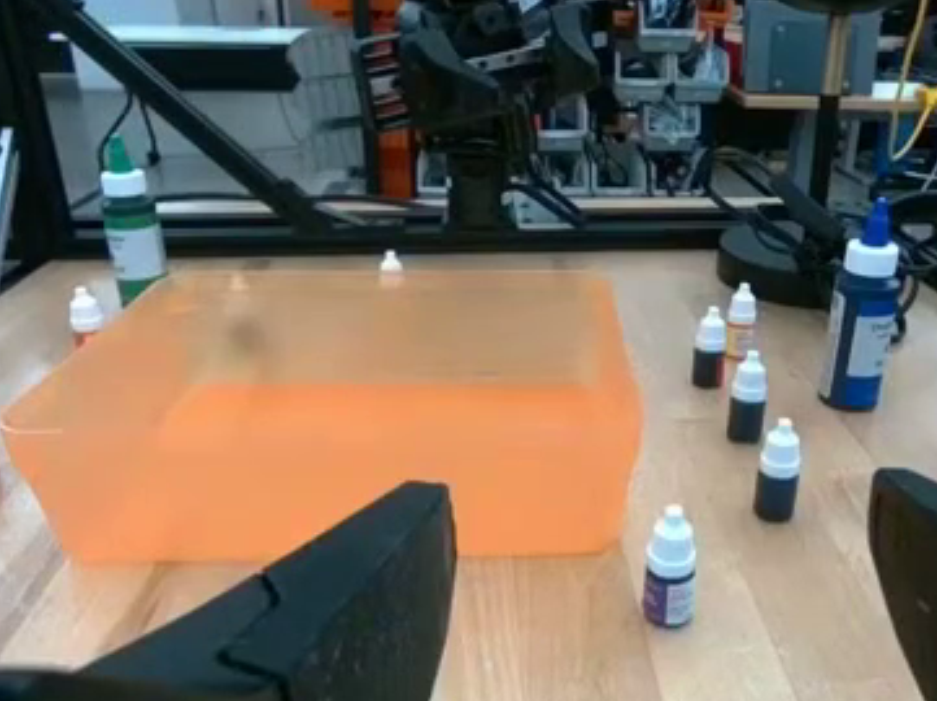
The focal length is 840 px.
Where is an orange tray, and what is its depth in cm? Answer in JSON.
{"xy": [279, 390], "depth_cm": 47.8}
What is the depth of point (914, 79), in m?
2.311
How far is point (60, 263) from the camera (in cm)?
69.9
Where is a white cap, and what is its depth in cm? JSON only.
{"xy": [670, 551], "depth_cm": 30.9}
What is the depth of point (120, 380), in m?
0.406
